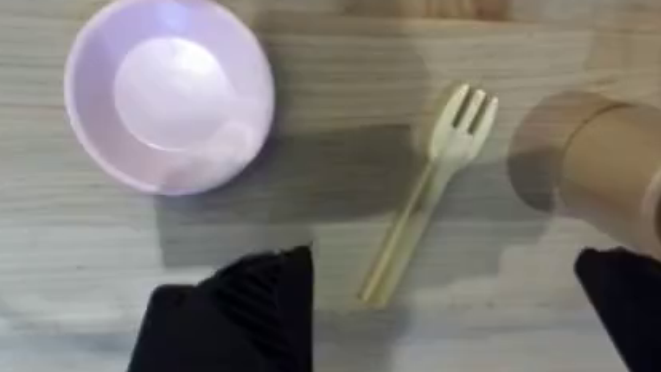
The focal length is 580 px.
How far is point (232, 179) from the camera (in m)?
0.254
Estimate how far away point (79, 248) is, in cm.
25.1
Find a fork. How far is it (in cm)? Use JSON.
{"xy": [452, 141], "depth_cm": 26.6}
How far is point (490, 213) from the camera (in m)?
0.283
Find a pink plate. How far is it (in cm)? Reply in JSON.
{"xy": [168, 77], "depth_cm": 23.0}
